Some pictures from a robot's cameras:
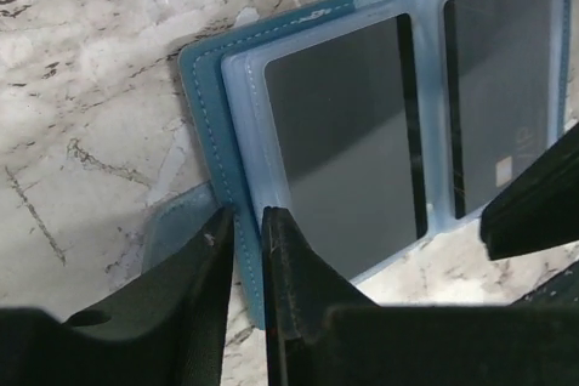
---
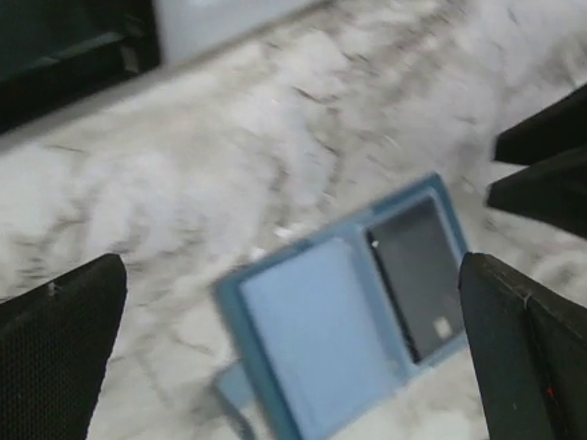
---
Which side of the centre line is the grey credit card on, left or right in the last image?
right
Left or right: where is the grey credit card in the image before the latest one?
right
